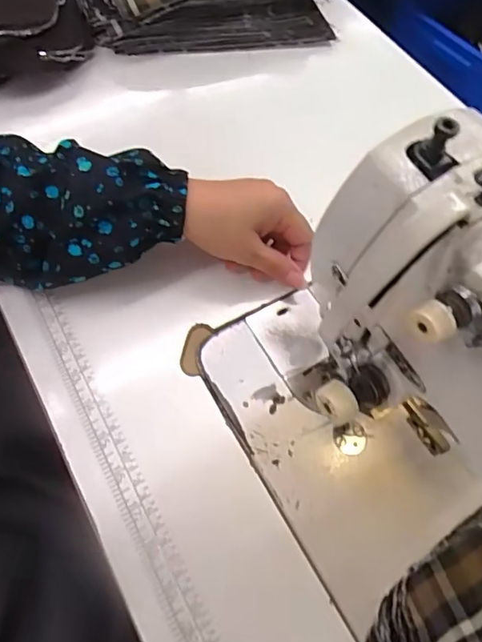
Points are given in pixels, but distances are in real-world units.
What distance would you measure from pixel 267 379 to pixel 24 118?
35.1 centimetres

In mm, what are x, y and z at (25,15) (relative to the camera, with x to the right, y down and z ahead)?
(-204, -289, 441)

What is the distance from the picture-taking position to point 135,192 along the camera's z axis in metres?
0.355

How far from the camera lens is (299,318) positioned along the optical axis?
43.1cm

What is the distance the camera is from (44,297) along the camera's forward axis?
1.294 feet

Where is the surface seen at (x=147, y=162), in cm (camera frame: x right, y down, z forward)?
(-7.0, -11.8, 36.9)

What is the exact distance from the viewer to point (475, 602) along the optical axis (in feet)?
1.090

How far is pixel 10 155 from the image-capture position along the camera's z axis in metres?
0.350

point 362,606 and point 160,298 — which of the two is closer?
point 362,606

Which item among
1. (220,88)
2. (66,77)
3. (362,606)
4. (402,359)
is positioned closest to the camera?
(402,359)

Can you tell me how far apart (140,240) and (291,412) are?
169mm

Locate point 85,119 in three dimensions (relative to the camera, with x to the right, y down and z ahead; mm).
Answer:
(-165, -213, 512)

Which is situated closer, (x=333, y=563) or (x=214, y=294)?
(x=333, y=563)

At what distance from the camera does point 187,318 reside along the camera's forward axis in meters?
0.418

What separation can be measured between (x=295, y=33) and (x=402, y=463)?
0.469 m

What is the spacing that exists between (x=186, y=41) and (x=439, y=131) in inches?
16.60

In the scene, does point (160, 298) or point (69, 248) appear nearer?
point (69, 248)

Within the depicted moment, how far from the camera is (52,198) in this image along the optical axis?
0.361 m

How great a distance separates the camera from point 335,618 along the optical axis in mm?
345

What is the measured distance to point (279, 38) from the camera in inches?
22.19

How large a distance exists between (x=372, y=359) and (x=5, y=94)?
1.387ft

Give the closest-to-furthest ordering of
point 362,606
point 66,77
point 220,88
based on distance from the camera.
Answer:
point 362,606, point 66,77, point 220,88

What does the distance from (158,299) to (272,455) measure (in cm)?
14.8
